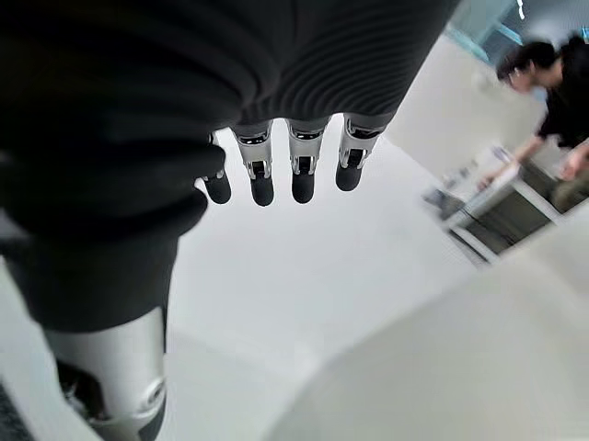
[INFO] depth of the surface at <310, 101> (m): 0.080
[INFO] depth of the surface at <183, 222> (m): 0.061
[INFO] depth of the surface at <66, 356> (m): 0.063
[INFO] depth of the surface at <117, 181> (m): 0.046
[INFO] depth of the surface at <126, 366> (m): 0.064
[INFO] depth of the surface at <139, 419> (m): 0.071
